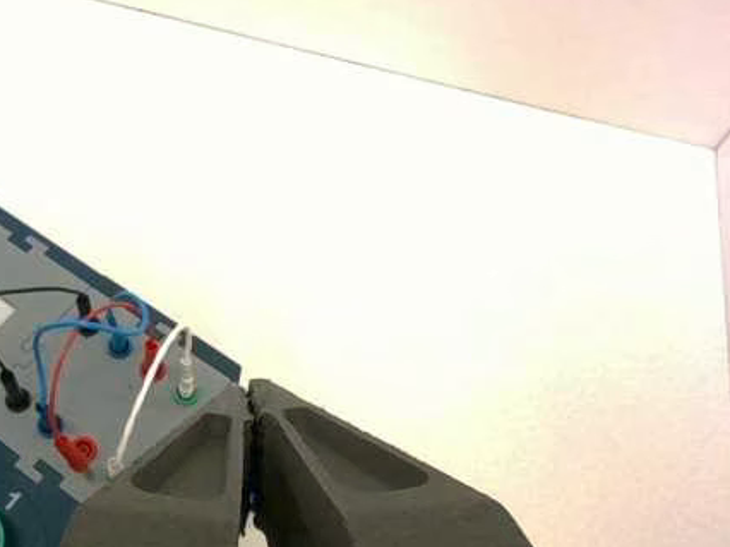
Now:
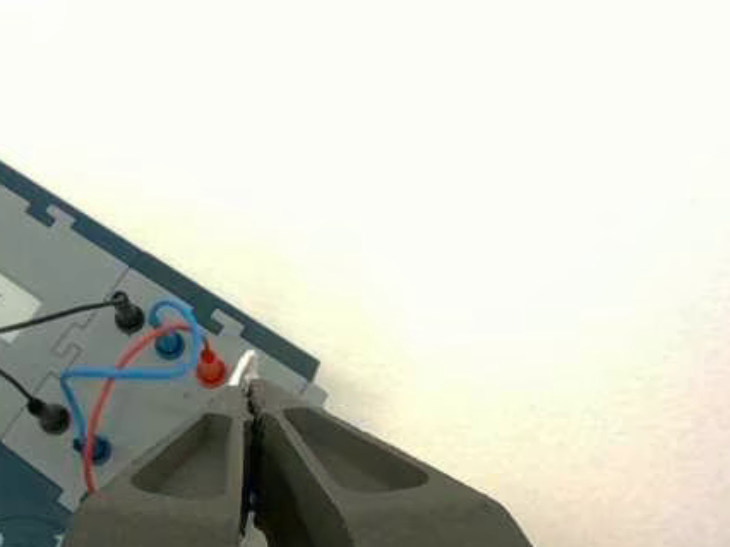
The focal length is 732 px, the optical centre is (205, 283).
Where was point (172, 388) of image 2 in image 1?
[118, 380]
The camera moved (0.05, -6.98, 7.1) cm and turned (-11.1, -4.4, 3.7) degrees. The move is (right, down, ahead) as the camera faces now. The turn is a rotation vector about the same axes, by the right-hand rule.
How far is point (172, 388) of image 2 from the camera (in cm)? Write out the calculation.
Same point in image 1: (118, 380)
Lens distortion: small
Corrected for the turn = (118, 380) rotated by (11.1, 4.4, -3.7) degrees = (177, 241)
Shift in y = 241 - 388 = -147 px
Pixels from centre = 241 - 283 = -42 px
Depth = (focal length * move down - pixels from centre * move ahead) / shift = (732 * (-6.98) - (-42) * 7.1) / (-147) = (-5109.36 - (-298.2)) / (-147) = -4811.16 / (-147) = 32.7 cm
